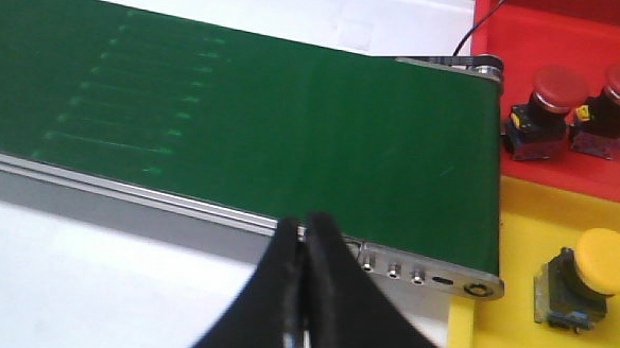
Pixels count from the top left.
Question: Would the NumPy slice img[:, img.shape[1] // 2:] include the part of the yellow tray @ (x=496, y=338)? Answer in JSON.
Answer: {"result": "yes"}

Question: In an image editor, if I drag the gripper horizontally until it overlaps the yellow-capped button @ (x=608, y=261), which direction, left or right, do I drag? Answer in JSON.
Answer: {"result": "right"}

